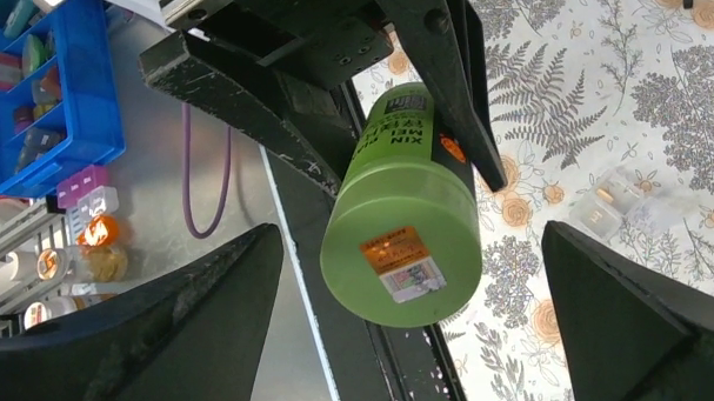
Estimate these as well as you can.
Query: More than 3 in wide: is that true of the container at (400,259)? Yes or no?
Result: no
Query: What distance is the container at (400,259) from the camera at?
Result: 154 mm
